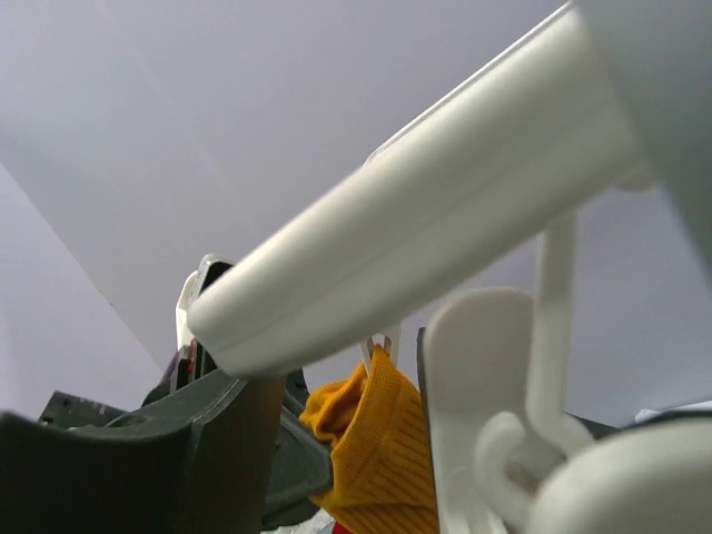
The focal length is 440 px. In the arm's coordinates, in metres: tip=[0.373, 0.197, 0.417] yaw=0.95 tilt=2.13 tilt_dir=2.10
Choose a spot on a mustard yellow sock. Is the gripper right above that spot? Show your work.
Mustard yellow sock: at (367, 416)
Where the gripper would land: (377, 365)
Offset right in the image ≈ -0.012 m
Offset up in the image ≈ -0.004 m
Image right, in the arm's axes = (cos(yaw), sin(yaw)) = (cos(0.95), sin(0.95)) = (0.582, 0.813)
Image up, in the arm's axes = (-sin(yaw), cos(yaw)) = (-0.813, 0.582)
Move = offset right × image right + offset up × image up = -0.012 × (0.582, 0.813) + (-0.004) × (-0.813, 0.582) = (-0.004, -0.012) m
Target = tip + move = (0.373, 0.197) + (-0.004, -0.012) = (0.369, 0.185) m
Length of the move = √((-0.004)² + (-0.012)²) = 0.013 m
Lined up (within 0.02 m)? 0.013 < 0.02, so yes
